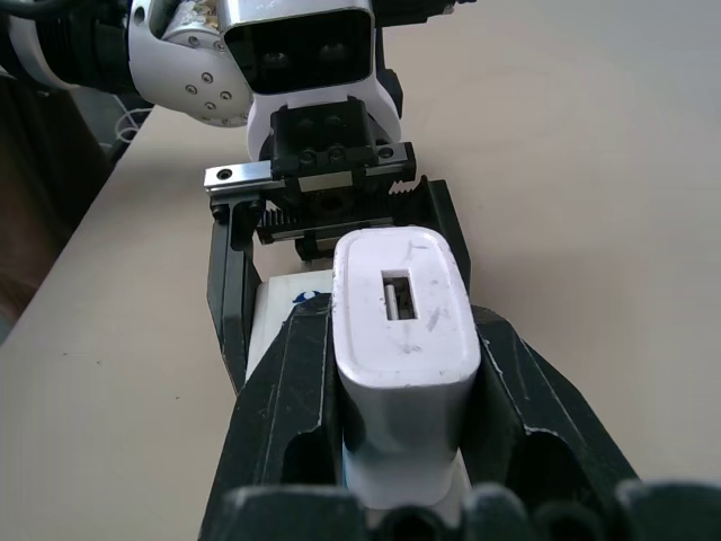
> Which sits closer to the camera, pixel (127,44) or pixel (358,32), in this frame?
pixel (358,32)
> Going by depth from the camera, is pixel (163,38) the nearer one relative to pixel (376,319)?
no
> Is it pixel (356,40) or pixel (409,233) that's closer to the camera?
pixel (409,233)
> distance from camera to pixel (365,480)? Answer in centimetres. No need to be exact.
8cm
